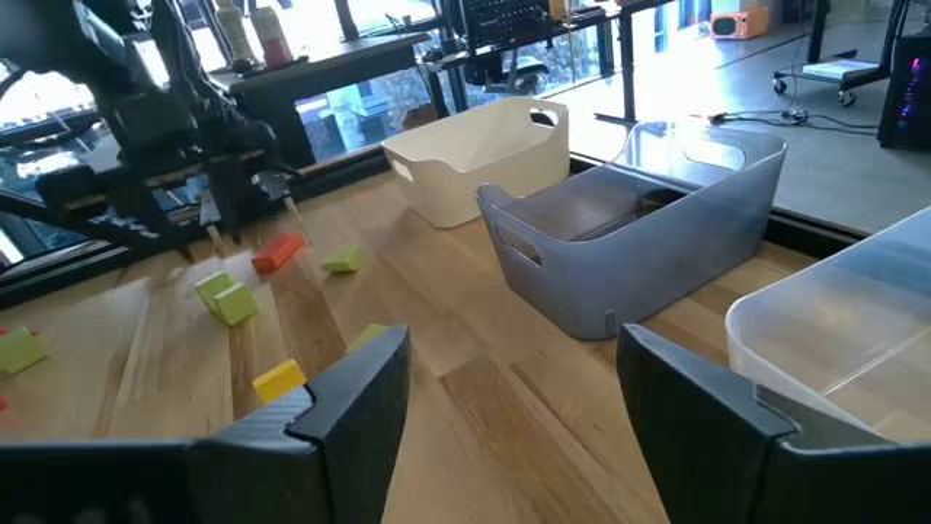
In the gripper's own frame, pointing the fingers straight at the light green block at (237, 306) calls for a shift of 9.1in to the left and 5.3in down.
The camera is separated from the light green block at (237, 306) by 17.1in.
